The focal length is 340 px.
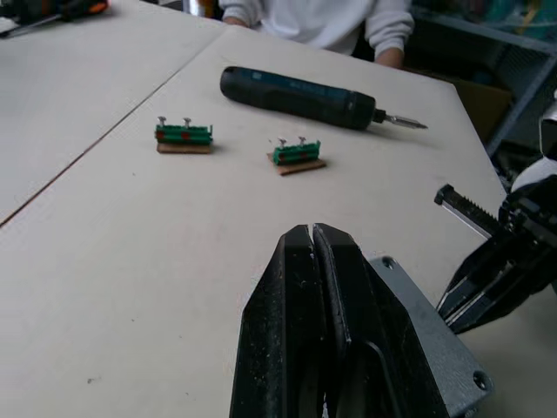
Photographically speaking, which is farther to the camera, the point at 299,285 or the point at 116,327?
the point at 116,327

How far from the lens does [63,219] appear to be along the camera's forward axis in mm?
227

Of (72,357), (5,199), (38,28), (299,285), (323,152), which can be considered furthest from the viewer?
(38,28)

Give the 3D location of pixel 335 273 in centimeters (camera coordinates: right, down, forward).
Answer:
(1.1, 1.3, 7.0)

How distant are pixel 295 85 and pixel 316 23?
61.1cm

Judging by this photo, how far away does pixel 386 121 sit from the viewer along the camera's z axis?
16.32 inches

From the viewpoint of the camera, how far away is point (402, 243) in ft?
0.88

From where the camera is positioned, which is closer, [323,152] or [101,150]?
[101,150]

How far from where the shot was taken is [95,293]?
0.19m

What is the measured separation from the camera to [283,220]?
26.3cm

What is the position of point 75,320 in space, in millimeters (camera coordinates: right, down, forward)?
(-109, 60, 181)

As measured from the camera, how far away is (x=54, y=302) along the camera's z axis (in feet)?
0.61

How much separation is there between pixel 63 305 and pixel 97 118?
0.19 m

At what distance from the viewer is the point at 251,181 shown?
0.948 feet

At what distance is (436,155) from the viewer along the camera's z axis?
1.240 feet

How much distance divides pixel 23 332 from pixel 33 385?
29mm

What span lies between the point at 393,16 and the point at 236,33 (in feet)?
1.53

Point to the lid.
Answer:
(435,349)
